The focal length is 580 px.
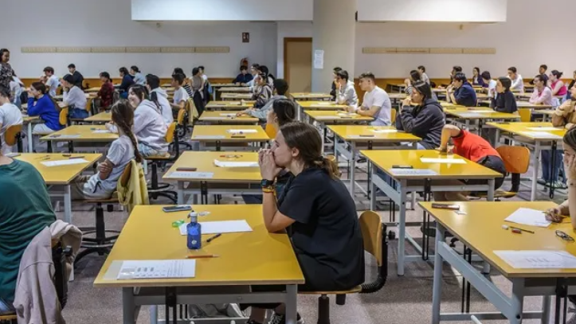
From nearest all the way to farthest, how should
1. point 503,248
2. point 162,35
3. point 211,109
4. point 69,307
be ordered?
point 503,248, point 69,307, point 211,109, point 162,35

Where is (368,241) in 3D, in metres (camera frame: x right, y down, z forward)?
(0.40, 0.40, 2.96)

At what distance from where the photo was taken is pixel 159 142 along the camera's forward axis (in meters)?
6.50

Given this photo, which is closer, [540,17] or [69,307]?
[69,307]

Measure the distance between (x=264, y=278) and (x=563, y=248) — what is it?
1.41 m

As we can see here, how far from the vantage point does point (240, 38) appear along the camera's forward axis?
16.8 meters

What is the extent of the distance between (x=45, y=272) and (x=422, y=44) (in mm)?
15886

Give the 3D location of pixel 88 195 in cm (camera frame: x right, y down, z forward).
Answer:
(-158, 26, 454)

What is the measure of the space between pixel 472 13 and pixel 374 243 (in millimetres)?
14266

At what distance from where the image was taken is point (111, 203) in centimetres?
467

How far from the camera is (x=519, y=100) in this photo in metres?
12.8

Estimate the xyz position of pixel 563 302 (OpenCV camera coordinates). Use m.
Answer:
(1.26, 0.64, 2.76)

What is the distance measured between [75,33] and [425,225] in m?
13.9

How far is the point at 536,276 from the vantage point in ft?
7.94

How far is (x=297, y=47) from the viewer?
16259 mm

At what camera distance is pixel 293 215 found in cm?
266

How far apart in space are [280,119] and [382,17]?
1154cm

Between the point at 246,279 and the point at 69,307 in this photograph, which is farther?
the point at 69,307

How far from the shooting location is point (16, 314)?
2380mm

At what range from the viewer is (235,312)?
352 cm

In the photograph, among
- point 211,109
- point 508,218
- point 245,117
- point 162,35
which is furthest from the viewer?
point 162,35

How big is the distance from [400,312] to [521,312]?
1.32 meters

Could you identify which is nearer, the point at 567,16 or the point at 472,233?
the point at 472,233
